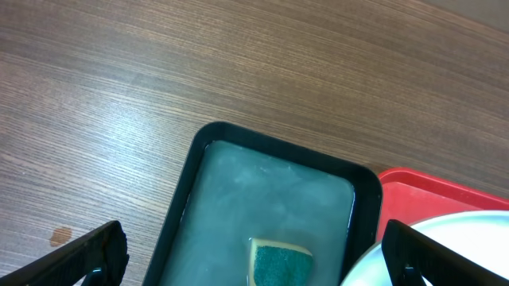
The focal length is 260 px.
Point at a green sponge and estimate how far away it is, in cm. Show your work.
Location: (280, 260)
Opposite edges: (250, 262), (312, 262)
Size in the image = 312 - 250 = 62 px
True size ≈ 5.6 cm
Distance = focal length · true size / size in the image = 260 · 5.6 / 62 = 23.5 cm
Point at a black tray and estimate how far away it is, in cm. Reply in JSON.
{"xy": [223, 131], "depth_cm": 25.4}
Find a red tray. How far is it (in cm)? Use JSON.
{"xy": [423, 197], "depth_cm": 29.0}
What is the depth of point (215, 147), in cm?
27.4
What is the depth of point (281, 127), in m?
0.294
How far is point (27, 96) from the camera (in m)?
0.267
